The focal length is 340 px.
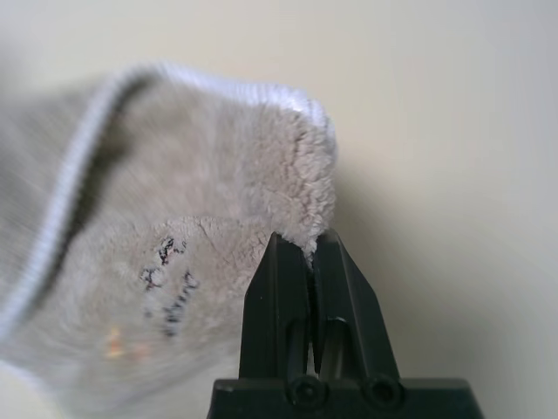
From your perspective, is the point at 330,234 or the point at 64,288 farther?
the point at 64,288

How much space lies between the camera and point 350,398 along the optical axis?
61mm

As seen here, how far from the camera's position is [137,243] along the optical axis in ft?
0.556

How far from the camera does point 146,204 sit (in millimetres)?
175

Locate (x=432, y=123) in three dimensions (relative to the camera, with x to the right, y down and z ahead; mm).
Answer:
(102, -55, 219)

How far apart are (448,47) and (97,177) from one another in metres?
0.233

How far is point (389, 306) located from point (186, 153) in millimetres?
150

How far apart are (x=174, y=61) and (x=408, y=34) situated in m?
0.166

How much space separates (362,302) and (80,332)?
0.153m

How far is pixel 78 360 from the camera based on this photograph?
170 mm

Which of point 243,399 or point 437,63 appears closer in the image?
point 243,399

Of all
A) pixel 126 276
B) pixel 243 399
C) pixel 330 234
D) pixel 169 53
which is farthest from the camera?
pixel 169 53

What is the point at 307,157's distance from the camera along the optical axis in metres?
0.120

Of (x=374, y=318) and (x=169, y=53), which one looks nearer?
(x=374, y=318)

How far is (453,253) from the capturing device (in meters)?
0.210

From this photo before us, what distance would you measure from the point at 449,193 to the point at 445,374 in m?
0.109

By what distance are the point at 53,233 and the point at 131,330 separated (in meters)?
0.075

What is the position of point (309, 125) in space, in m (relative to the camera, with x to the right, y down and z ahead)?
(0.012, -0.030, 0.122)

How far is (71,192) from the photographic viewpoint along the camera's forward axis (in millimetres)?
190

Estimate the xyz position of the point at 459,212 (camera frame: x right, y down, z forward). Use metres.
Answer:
(0.115, 0.002, 0.212)

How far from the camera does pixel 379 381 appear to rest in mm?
63

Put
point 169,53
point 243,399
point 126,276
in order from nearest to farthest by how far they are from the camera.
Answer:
1. point 243,399
2. point 126,276
3. point 169,53

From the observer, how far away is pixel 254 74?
0.793ft
